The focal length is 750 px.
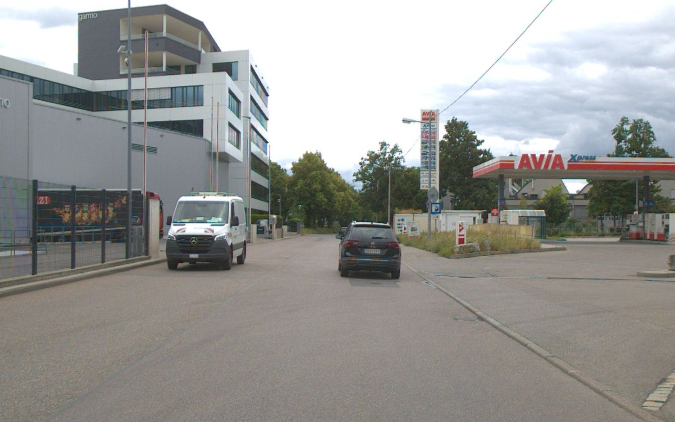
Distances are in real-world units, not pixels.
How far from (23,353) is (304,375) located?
3390 millimetres

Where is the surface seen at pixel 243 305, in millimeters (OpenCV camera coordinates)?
(-1755, 1683, 14065)

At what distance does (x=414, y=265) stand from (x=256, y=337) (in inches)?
753

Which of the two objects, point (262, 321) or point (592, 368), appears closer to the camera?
point (592, 368)

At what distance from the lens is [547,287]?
18875 millimetres

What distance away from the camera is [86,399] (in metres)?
6.51

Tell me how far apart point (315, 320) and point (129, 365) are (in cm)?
452

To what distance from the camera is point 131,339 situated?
990cm

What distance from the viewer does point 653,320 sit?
12.4 m

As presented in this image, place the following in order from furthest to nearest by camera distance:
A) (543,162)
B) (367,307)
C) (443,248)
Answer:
(543,162)
(443,248)
(367,307)

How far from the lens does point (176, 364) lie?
8.19 m

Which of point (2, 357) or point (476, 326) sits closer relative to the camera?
point (2, 357)

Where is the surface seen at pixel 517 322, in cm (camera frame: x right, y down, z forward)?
(303, 179, 1248)

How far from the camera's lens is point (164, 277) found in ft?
65.7

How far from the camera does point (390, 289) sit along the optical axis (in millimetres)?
18388

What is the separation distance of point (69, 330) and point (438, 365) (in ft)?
17.2

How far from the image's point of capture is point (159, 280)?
19073 millimetres

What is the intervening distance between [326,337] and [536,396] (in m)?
3.95

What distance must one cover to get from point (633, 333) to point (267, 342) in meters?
5.40

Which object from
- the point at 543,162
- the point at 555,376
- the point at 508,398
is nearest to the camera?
the point at 508,398

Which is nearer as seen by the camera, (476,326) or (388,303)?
(476,326)

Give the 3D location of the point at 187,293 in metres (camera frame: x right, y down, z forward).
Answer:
(-3.18, 1.67, 16.03)

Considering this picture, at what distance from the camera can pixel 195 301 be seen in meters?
14.6
